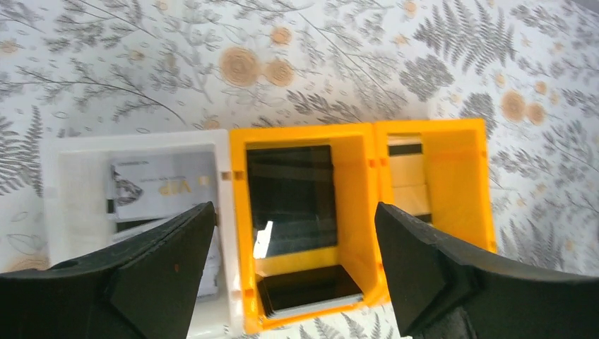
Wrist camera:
To reach the yellow bin at 354,253, which way would the grey card need to slide across the image, right or left?
Right

Considering only the image's vertical axis, to reach the grey card, which way does the yellow bin at 354,253 need to move?
Up

